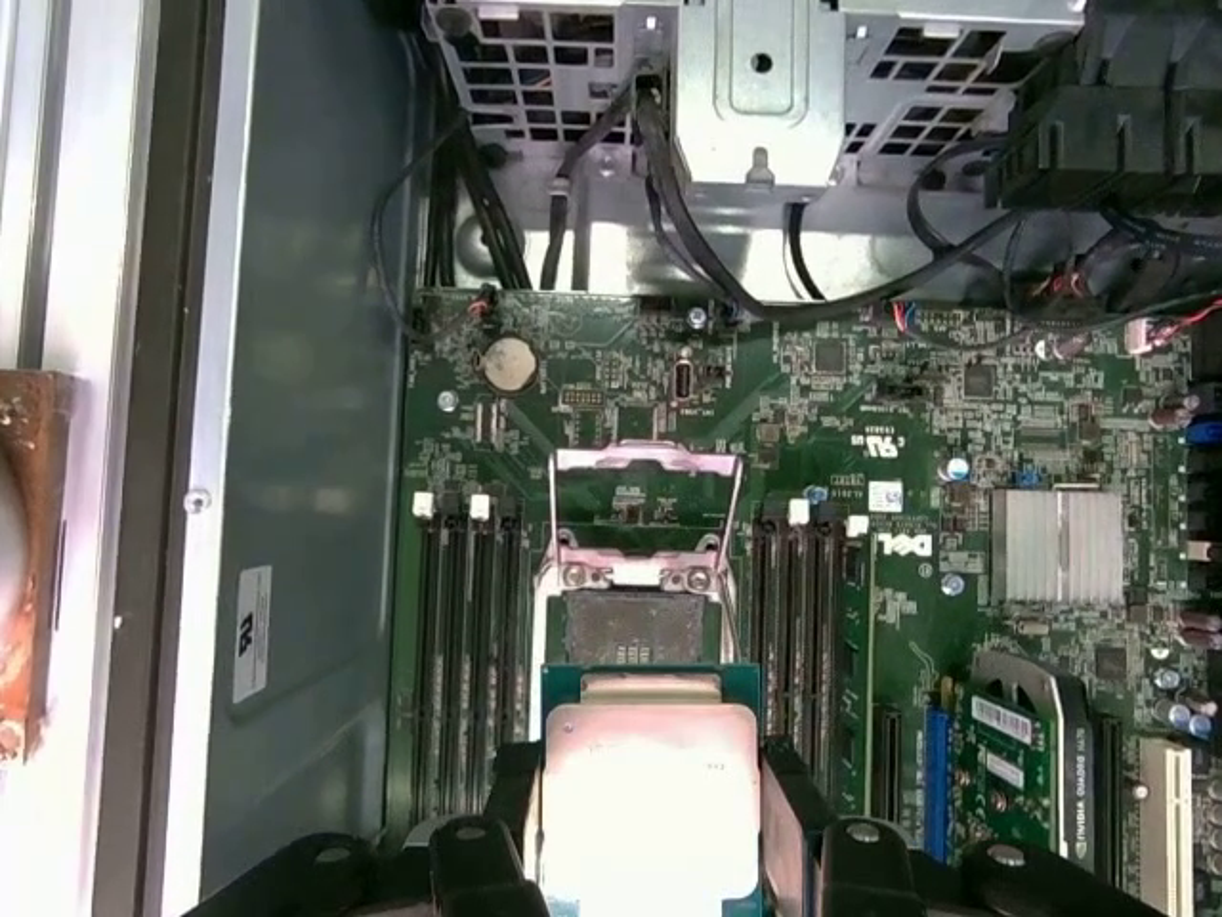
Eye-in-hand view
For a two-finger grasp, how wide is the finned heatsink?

It's about 47 mm across.

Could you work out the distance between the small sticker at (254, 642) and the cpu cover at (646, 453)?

Straight line: 151 mm.

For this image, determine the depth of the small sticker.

Maybe 177 mm.

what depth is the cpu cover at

Looks like 283 mm.

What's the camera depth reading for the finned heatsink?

It's 278 mm away.

